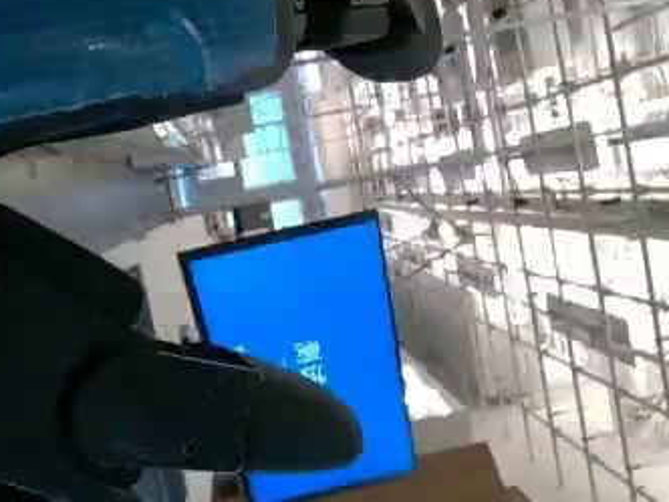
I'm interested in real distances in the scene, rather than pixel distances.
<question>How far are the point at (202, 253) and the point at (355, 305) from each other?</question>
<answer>0.29 m</answer>
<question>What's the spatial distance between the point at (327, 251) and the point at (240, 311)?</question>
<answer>0.18 m</answer>
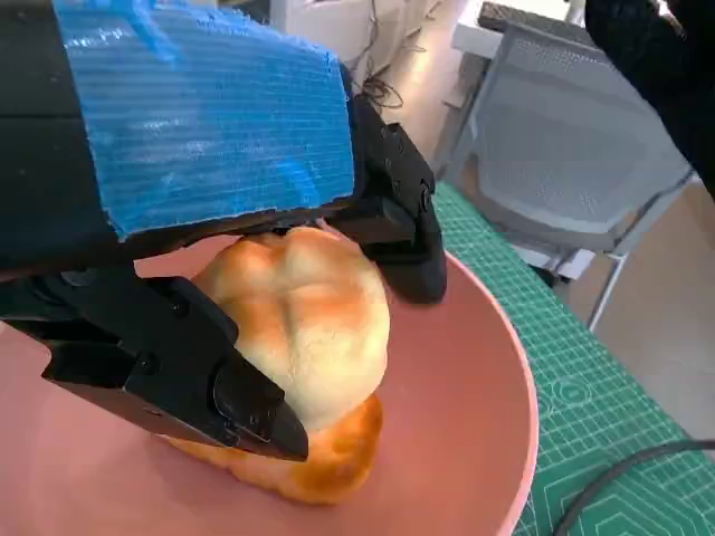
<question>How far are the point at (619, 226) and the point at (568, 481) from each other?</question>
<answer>0.95 m</answer>
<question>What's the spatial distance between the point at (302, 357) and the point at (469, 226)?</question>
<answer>0.35 m</answer>
